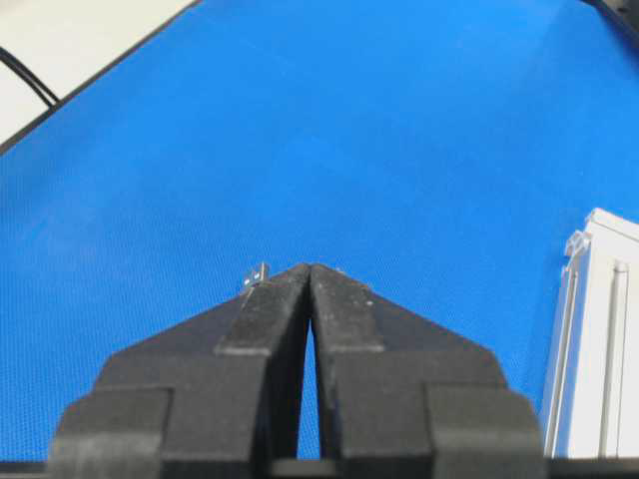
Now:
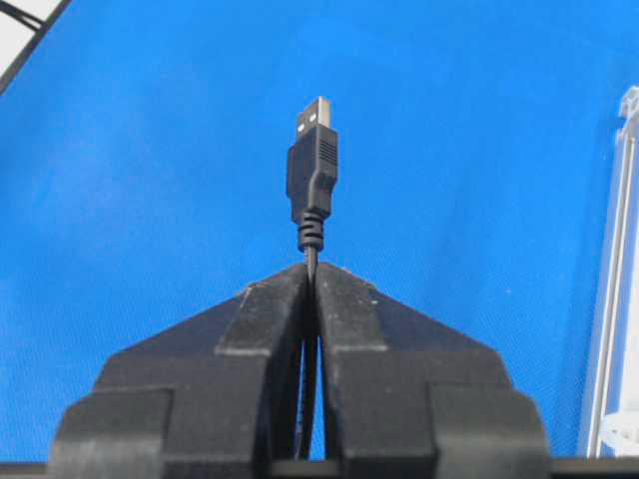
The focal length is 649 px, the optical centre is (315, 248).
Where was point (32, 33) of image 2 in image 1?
[46, 107]
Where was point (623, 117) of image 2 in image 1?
[568, 256]
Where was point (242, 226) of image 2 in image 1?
[215, 296]
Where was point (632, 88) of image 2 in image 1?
[576, 232]
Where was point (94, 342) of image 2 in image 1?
[53, 382]
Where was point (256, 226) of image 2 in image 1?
[229, 298]
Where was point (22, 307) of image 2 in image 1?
out of view
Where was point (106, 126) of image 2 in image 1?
[101, 192]
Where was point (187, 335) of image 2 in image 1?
on the gripper
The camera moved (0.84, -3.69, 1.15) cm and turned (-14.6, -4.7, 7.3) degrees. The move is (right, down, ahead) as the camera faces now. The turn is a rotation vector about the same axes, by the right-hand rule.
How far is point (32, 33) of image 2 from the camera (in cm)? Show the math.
In image 1: (46, 107)
Lens distortion: small
Without the rotation = (46, 107) rotated by (14.6, 4.7, -7.3) degrees = (59, -37)
Parallax in y = -37 − 33 = -70 px
Pixels from centre = -37 − 248 = -285 px
Depth = (focal length × move down − pixels from centre × move ahead) ÷ parallax = (649 × (-3.69) − (-285) × 1.15) ÷ (-70) = (-2394.81 − (-327.75)) ÷ (-70) = -2067.06 ÷ (-70) = 29.5 cm
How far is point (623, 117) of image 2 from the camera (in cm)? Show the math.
In image 1: (568, 256)
Lens distortion: small
Without the rotation = (568, 256) rotated by (14.6, 4.7, -7.3) degrees = (630, 46)
Parallax in y = 46 − 117 = -71 px
Pixels from centre = 46 − 248 = -202 px
Depth = (focal length × move down − pixels from centre × move ahead) ÷ parallax = (649 × (-3.69) − (-202) × 1.15) ÷ (-71) = (-2394.81 − (-232.3)) ÷ (-71) = -2162.51 ÷ (-71) = 30.5 cm
